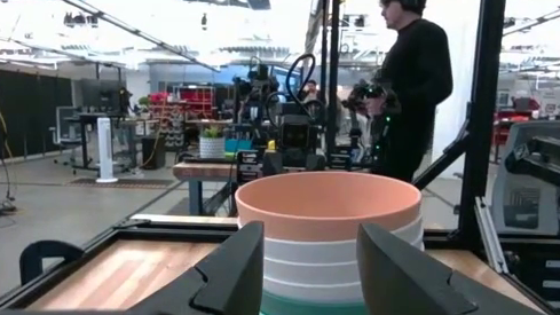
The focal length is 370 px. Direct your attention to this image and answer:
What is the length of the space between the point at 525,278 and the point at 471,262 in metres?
0.16

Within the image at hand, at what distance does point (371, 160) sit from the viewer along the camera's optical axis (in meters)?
1.89

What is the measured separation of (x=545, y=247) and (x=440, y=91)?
118.7 centimetres

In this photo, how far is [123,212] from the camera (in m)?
3.92

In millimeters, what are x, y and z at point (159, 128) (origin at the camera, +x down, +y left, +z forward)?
(-437, 1865, 5788)

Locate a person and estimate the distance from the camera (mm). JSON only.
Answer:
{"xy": [416, 64], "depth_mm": 1810}

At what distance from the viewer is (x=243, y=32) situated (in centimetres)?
545.7

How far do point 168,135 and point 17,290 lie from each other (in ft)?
18.68

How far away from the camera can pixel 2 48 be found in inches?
199.67

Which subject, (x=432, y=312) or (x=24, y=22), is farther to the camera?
(x=24, y=22)

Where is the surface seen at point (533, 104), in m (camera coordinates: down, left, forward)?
(-0.705, -3.400, 4.953)

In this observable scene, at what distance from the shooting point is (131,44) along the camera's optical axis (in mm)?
5528

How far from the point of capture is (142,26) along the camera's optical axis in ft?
17.85

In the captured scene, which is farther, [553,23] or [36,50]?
[36,50]

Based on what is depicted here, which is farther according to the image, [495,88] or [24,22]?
[24,22]

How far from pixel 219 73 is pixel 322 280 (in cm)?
573.8

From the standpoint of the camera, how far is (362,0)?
5021 millimetres

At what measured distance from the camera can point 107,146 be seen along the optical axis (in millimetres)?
5404
